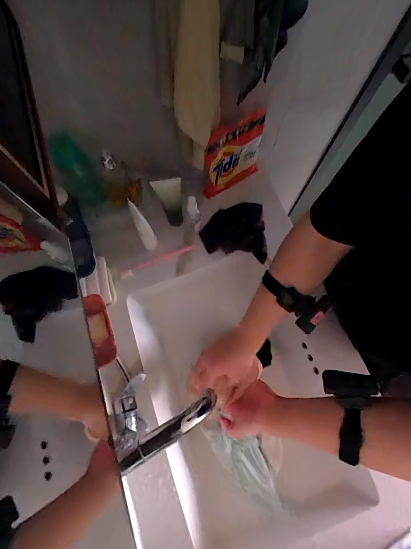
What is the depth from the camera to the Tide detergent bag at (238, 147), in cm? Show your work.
Opposite edges: (264, 108), (207, 198)
Actual span across the line of sight ~ 25.7 cm
Apparent span = sqrt((264 - 207)**2 + (198 - 108)**2) = 107 px
Focal length ~ 260 px
Depth = focal length * actual span / apparent span = 260 * 25.7 / 107 = 62.4 cm
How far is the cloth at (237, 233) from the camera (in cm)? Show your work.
Opposite edges: (199, 233), (264, 233)
Actual span across the line of sight ~ 16.0 cm
Apparent span = 264 - 199 = 65 px
Depth = focal length * actual span / apparent span = 260 * 16.0 / 65 = 64.0 cm
